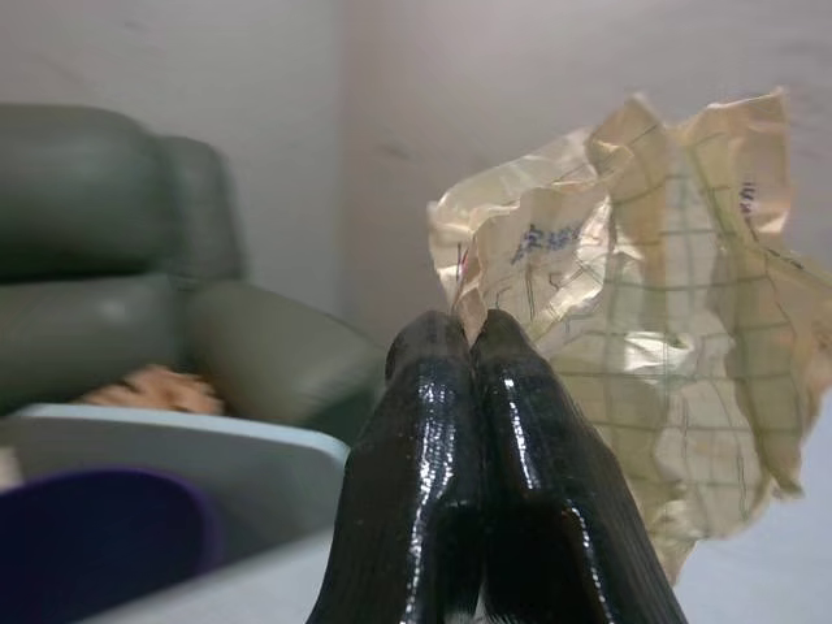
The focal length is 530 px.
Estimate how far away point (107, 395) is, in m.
0.927
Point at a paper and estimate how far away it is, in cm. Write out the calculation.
Pixel: (625, 239)
Edges: (582, 130), (766, 506)
Size in pixels = √((766 − 582)² + (506 − 130)²) = 419 px
Real size ≈ 10.6 cm
Depth = focal length × real size ÷ size in pixels = 530 × 10.6 ÷ 419 = 13.4 cm
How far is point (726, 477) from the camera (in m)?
0.135
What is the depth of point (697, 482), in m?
0.134
